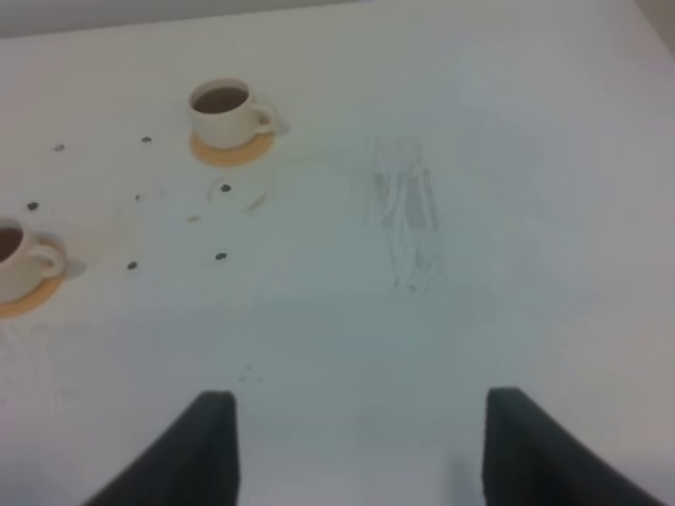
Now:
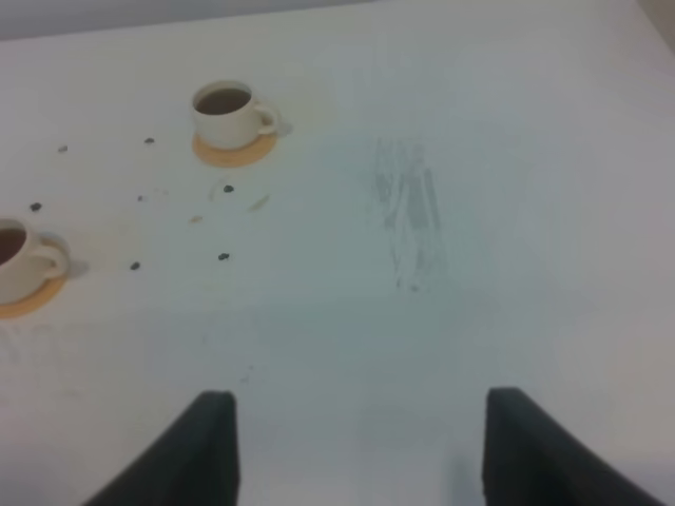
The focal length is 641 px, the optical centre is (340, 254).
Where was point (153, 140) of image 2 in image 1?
[150, 139]
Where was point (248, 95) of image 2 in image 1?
[245, 94]
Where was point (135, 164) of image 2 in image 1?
[132, 163]
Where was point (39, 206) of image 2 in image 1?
[36, 205]
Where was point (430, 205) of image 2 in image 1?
[428, 204]
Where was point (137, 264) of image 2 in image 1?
[134, 263]
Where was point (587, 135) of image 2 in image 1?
[584, 135]
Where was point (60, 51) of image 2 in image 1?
[56, 48]
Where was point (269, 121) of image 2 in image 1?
[266, 120]
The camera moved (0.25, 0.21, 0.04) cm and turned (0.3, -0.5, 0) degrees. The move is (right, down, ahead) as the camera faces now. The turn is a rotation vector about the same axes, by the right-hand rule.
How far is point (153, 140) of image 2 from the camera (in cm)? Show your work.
In image 1: (150, 139)
Lens distortion: small
Corrected for the turn = (150, 139) rotated by (-0.3, 0.5, 0) degrees = (156, 143)
Disparity in x = 156 - 153 = 3 px, too small to triangulate
Estimated depth ≈ 57.2 cm
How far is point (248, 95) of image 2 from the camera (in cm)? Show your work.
In image 1: (245, 94)
Lens distortion: small
Corrected for the turn = (245, 94) rotated by (-0.3, 0.5, 0) degrees = (251, 98)
Disparity in x = 251 - 248 = 3 px, too small to triangulate
Estimated depth ≈ 53.8 cm
